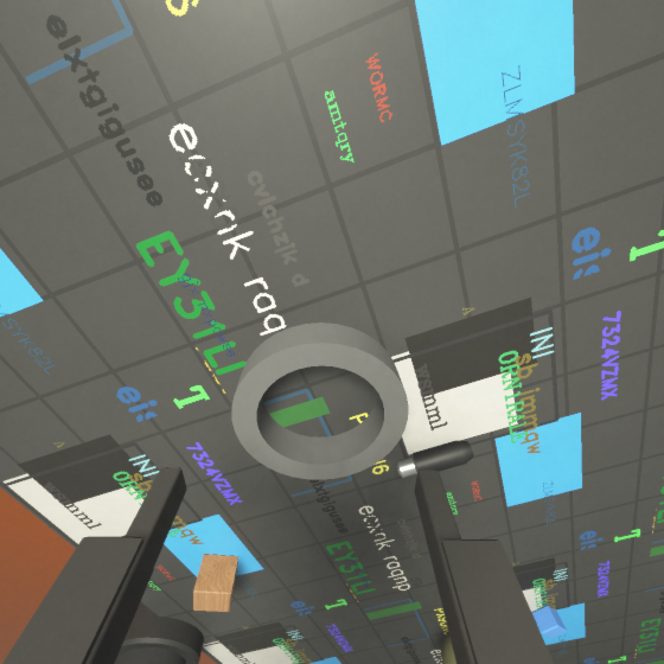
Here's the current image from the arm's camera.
**depth from camera for the cube seen at (215,582)
(Unit: cm) Roughly is fine. Just the number.**
29

**Exercise: find the lateral displacement from the fingertips to the block seen at (549,621). (Unit: cm) Roughly is fine.**
right: 24

**What two moves in the plane perpendicular to the gripper's axis would put the TCP in line with the cube seen at (215,582) (cm)? Roughly is fine.**
left: 8, then down: 20

**what's the forward distance to the plug from the fingertips along the gripper's pointing direction
(Unit: cm) Roughly is fine. Just the number.**
8

